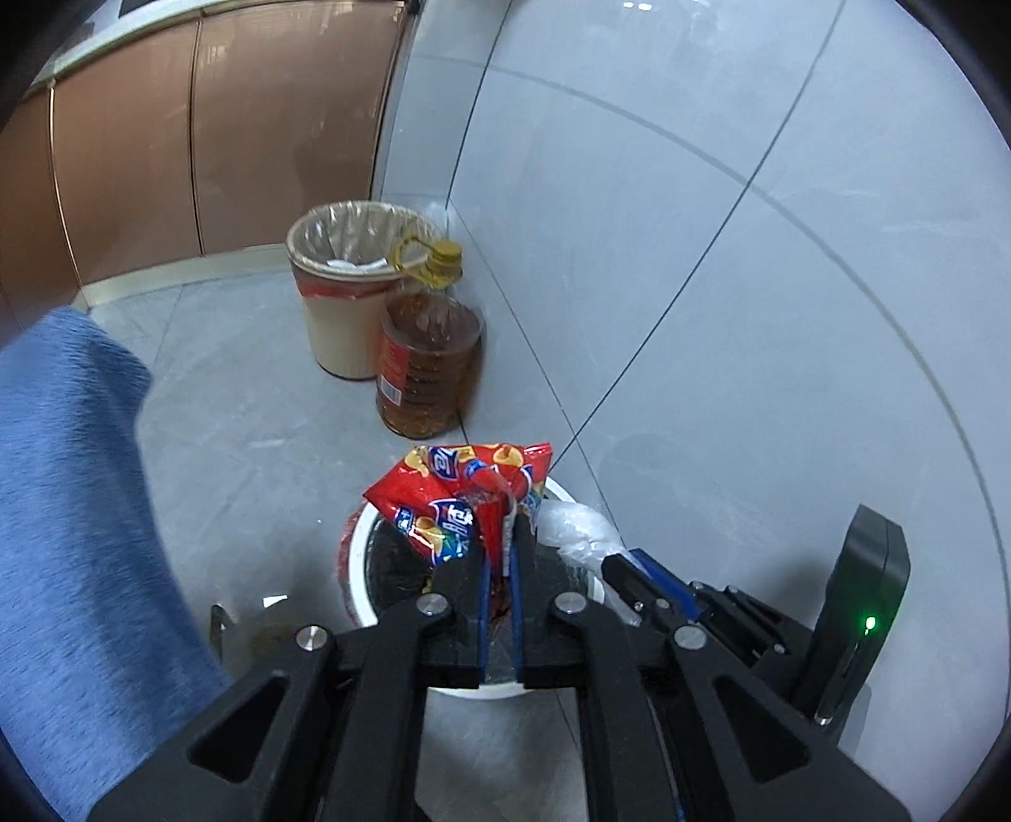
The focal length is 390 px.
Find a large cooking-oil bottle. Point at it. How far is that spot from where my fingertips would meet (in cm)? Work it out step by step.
Where the fingertips would meet: at (499, 526), depth ≈ 13.1 cm
Large cooking-oil bottle: at (429, 358), depth ≈ 55.0 cm
Ahead = object depth − fingertip depth = 55.0 − 13.1 = 41.9 cm
Right of the fingertips ≈ -10.2 cm
Down from the fingertips ≈ -13.2 cm
Straight-line distance = √(ahead² + right² + down²) = √(41.9² + (-10.2)² + (-13.2)²) = 45.1 cm
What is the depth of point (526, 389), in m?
0.508
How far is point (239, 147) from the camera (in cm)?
53.6
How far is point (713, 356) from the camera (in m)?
0.241
